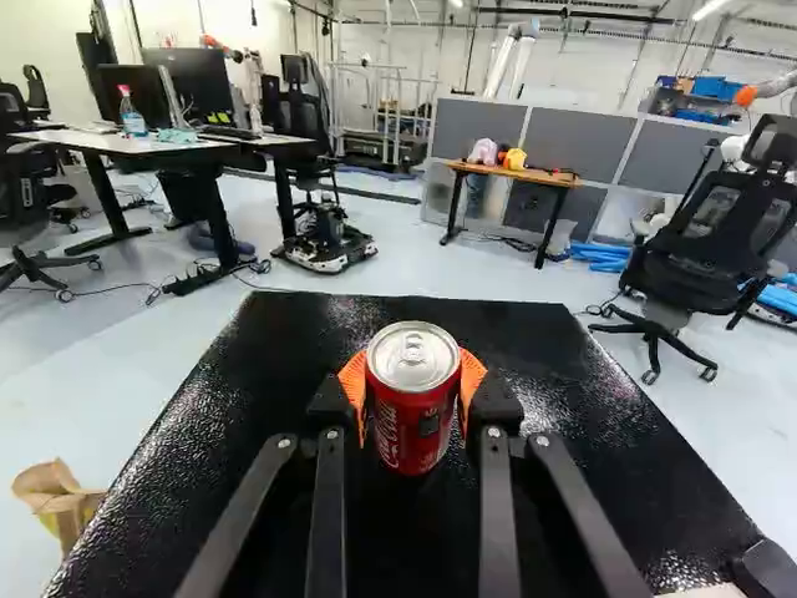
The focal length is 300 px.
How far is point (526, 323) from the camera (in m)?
0.411
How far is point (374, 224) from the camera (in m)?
3.114
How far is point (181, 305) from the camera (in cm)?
166.6
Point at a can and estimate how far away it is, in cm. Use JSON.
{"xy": [414, 366], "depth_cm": 17.2}
